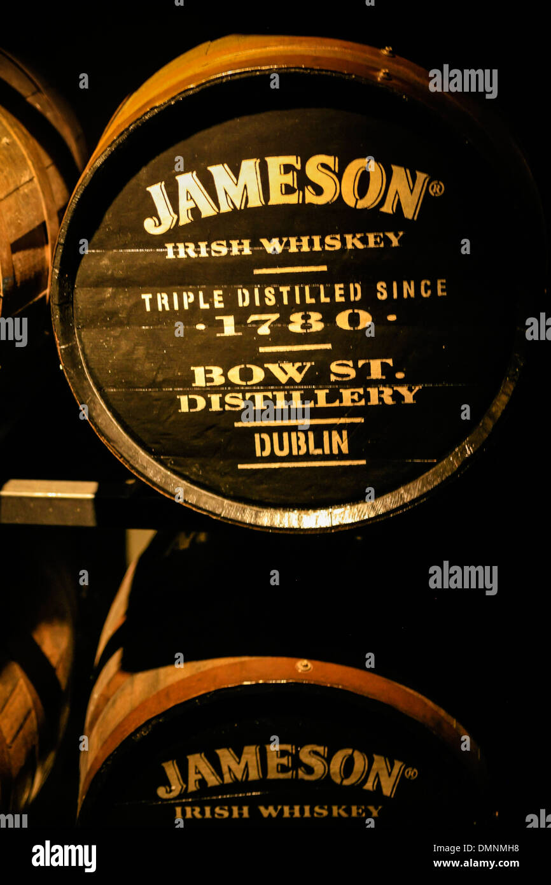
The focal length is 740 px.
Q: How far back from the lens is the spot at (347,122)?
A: I'd estimate 784 mm.
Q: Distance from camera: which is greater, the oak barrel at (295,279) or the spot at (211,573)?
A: The spot at (211,573), it's more distant.
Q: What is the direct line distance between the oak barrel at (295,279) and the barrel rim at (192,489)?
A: Around 269 mm.
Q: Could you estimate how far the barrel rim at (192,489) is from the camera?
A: The barrel rim at (192,489) sits about 873 mm away.
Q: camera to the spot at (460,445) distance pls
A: I'd estimate 852 mm.
